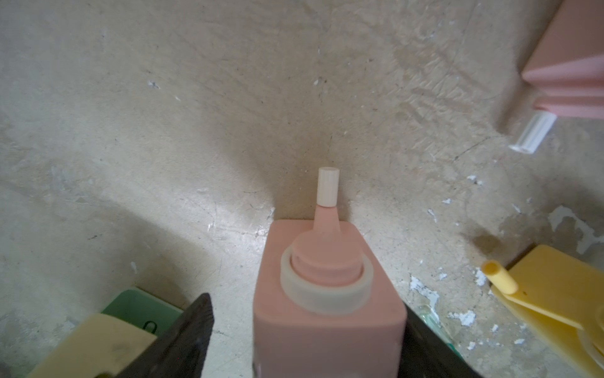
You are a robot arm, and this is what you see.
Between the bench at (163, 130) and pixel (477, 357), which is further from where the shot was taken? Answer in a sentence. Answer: Between the bench at (163, 130) and pixel (477, 357), the one that lies farther from the camera is pixel (477, 357).
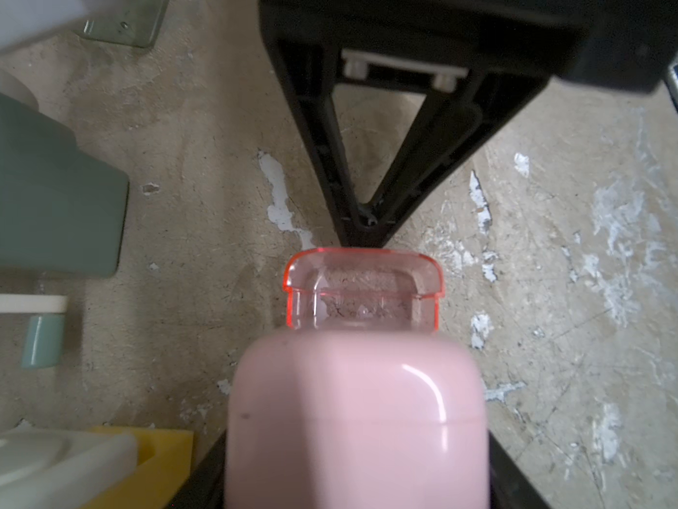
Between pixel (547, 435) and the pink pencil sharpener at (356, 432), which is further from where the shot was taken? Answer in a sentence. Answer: Between pixel (547, 435) and the pink pencil sharpener at (356, 432), the one that lies farther from the camera is pixel (547, 435).
